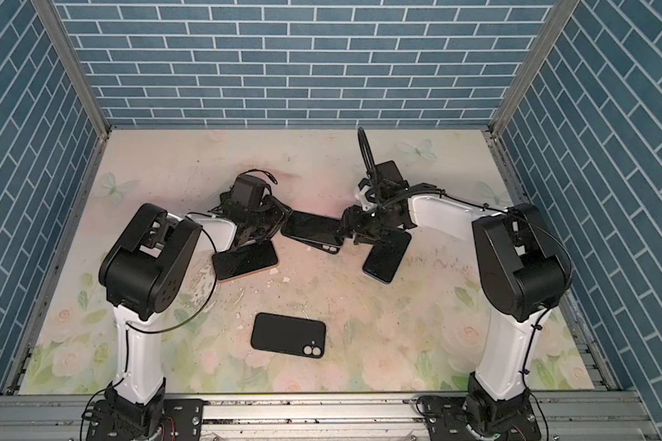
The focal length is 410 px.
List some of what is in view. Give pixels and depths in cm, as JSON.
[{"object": "black phone case", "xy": [273, 332], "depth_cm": 85.4}, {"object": "blue-edged black phone", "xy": [381, 264], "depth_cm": 96.7}]
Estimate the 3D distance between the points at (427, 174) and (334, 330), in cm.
52.7
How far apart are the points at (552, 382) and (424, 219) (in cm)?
44.3
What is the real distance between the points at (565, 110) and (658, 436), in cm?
66.2
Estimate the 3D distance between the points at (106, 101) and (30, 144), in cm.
31.7
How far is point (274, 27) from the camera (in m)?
1.020
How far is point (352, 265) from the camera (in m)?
0.957
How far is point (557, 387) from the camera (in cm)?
79.9
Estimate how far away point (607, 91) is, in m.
0.851
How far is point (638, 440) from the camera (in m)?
0.744
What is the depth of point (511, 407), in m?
0.650
